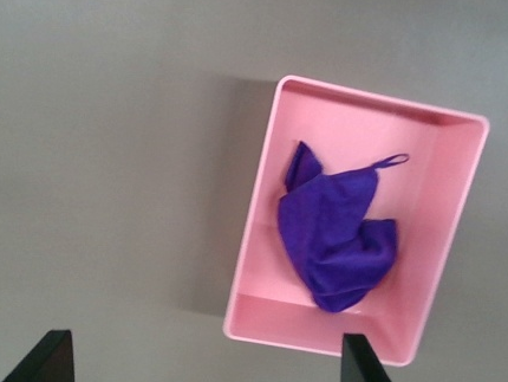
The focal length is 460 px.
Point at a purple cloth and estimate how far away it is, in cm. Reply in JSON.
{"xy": [334, 228], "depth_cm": 60.9}
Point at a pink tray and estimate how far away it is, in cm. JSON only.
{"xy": [441, 247], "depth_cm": 54.4}
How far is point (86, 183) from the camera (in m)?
0.607
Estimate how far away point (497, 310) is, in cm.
66.8
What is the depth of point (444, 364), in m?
0.687
